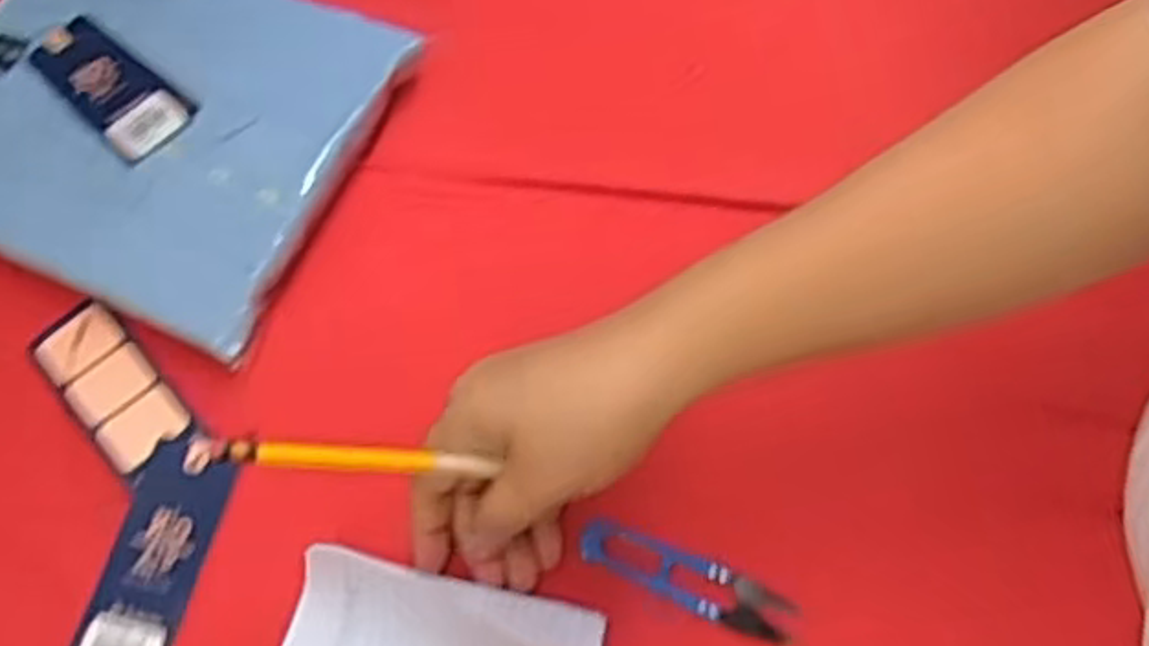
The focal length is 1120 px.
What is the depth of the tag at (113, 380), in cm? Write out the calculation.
Opposite edges: (60, 319), (157, 449)
Actual size ≈ 8.3 cm
Apparent size = √((157 - 60)² + (449 - 319)²) = 162 px
Depth = focal length · actual size / apparent size = 1120 · 8.3 / 162 = 57.4 cm
